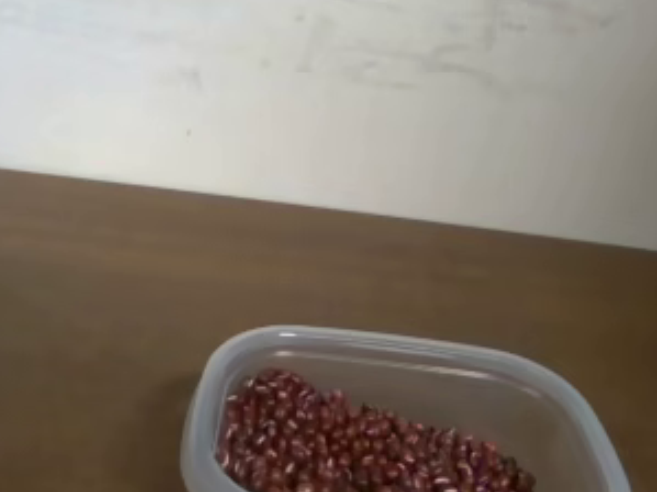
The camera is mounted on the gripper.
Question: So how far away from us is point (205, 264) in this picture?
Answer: Approx. 51.2 cm.

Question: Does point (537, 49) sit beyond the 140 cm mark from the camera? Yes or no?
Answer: No.

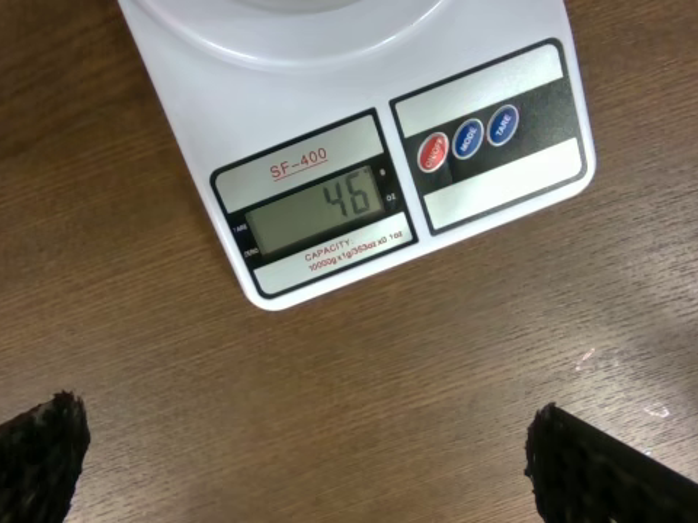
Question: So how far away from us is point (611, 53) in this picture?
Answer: Approx. 20.7 cm.

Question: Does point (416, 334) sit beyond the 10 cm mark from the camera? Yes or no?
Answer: Yes.

